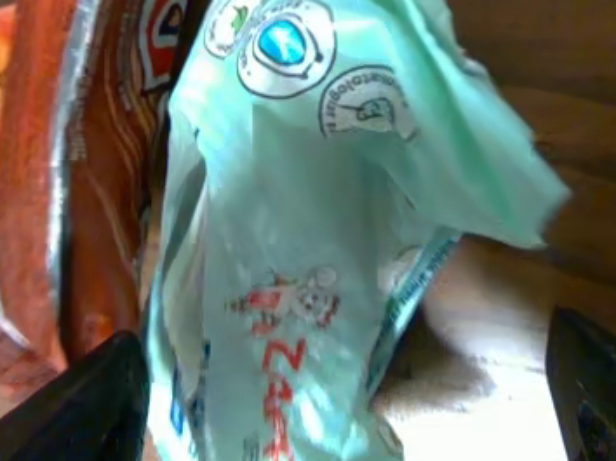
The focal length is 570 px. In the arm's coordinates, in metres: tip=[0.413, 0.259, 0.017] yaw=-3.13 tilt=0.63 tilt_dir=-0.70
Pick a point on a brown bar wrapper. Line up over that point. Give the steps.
Brown bar wrapper: at (93, 115)
Spot straight below the gripper: (329, 371)
Offset right in the image ≈ -0.036 m
Offset up in the image ≈ 0.043 m
Image right, in the arm's axes = (cos(yaw), sin(yaw)) = (cos(-3.13), sin(-3.13)) = (-1.000, -0.012)
Image up, in the arm's axes = (-sin(yaw), cos(yaw)) = (0.012, -1.000)
Move = offset right × image right + offset up × image up = -0.036 × (-1.000, -0.012) + 0.043 × (0.012, -1.000) = (0.037, -0.043) m
Goal = tip + move = (0.413, 0.259) + (0.037, -0.043) = (0.450, 0.216) m
Distance to move = √(0.037² + (-0.043)²) = 0.057 m
Lined up already (within 0.02 m)? 0.057 ≥ 0.02, so no
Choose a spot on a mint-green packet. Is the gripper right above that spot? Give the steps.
Mint-green packet: at (300, 202)
Spot straight below the gripper: (329, 371)
Offset right in the image ≈ 0.002 m
Offset up in the image ≈ 0.030 m
Image right, in the arm's axes = (cos(yaw), sin(yaw)) = (cos(-3.13), sin(-3.13)) = (-1.000, -0.012)
Image up, in the arm's axes = (-sin(yaw), cos(yaw)) = (0.012, -1.000)
Move = offset right × image right + offset up × image up = 0.002 × (-1.000, -0.012) + 0.030 × (0.012, -1.000) = (-0.002, -0.030) m
Goal = tip + move = (0.413, 0.259) + (-0.002, -0.030) = (0.411, 0.229) m
Distance to move = √((-0.002)² + (-0.030)²) = 0.030 m
Lined up (within 0.02 m)? 0.030 ≥ 0.02, so no
